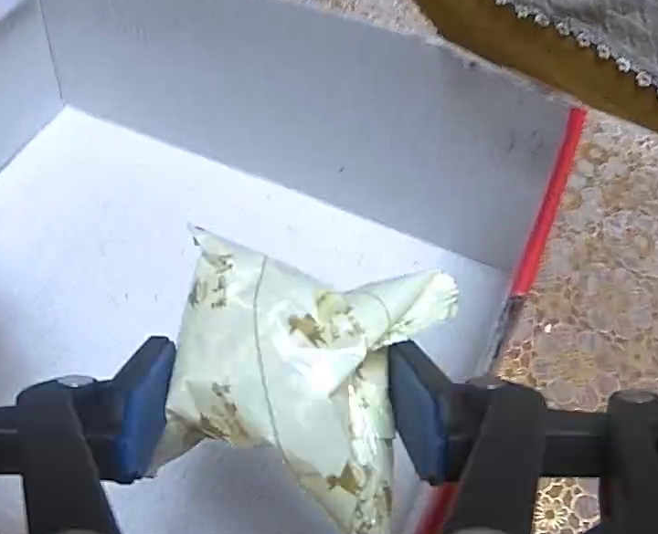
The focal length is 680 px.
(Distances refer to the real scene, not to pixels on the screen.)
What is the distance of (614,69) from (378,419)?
0.865 meters

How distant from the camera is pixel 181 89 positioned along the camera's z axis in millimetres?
322

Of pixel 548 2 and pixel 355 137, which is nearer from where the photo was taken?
pixel 355 137

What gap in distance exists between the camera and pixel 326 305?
0.437 feet

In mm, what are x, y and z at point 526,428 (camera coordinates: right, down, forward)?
(27, 22, 88)

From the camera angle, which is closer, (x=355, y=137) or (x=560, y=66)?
(x=355, y=137)

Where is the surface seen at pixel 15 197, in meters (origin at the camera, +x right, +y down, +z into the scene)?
(-0.165, -0.034, 0.331)

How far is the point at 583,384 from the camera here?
0.286m

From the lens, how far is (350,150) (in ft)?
0.992

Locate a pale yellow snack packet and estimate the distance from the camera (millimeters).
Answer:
(298, 377), 125 millimeters

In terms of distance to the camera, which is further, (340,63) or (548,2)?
(548,2)

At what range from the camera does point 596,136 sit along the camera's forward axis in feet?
1.258

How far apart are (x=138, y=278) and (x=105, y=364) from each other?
1.83 inches

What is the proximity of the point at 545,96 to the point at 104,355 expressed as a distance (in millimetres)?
208

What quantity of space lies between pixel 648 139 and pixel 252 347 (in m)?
0.349

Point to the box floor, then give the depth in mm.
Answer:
(79,267), 308 mm

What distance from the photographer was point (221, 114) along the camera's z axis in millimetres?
323

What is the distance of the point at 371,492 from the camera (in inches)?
4.84

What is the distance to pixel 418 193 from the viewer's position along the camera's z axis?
0.302 m
